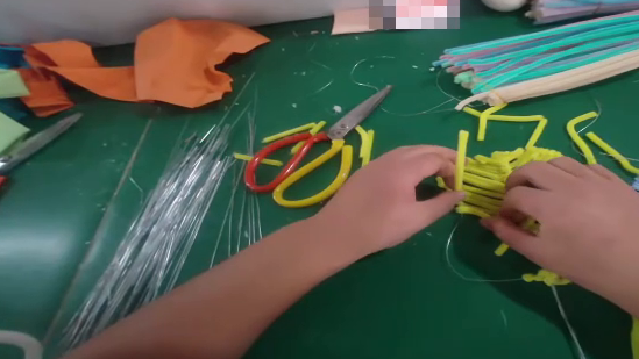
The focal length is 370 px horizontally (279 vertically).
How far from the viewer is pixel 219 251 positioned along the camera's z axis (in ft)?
1.180

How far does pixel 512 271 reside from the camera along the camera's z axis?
24.9 centimetres

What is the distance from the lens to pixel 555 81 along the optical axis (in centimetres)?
29.0

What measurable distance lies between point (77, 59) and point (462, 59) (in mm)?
482

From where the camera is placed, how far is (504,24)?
39.0 centimetres

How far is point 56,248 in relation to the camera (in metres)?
0.427

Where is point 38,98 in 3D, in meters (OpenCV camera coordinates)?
(-0.354, -0.141, 0.562)

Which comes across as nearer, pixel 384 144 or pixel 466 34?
pixel 384 144

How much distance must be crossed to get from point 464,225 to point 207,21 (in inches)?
19.27

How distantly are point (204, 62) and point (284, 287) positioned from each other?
0.391 m

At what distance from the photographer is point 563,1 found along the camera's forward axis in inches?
13.33

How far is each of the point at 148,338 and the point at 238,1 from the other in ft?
1.694

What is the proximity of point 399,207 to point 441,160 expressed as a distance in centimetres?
5.9

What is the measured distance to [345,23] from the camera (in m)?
0.466

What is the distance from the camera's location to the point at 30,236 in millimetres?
448

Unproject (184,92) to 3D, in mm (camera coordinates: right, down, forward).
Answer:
(-149, -133, 459)

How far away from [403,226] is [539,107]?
21.2 centimetres

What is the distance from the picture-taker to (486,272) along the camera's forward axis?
0.839 ft

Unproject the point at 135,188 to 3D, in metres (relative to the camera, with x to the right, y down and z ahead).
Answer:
(-0.185, 0.012, 0.435)
